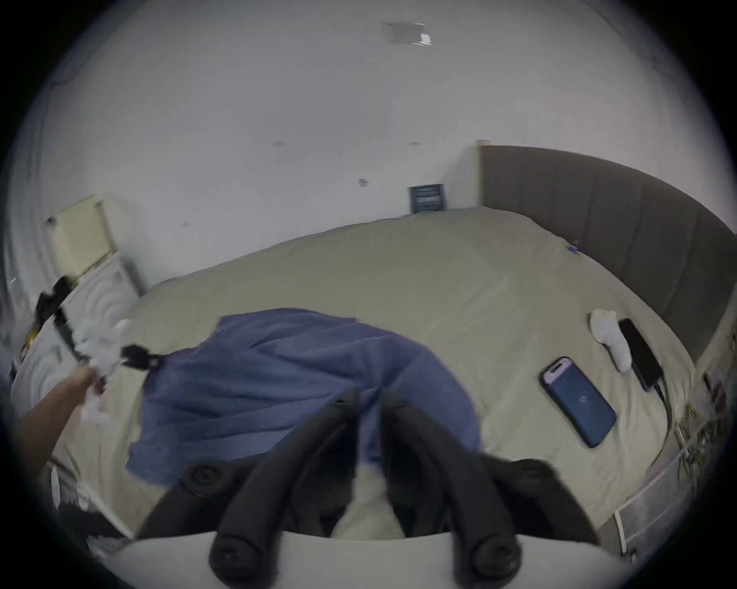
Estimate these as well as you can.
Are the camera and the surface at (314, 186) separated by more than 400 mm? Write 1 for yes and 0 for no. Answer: 1
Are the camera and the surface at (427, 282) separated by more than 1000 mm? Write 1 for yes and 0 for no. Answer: 0
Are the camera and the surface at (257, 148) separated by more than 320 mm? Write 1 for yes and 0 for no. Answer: 1
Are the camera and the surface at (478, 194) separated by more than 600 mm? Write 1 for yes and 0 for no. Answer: 1
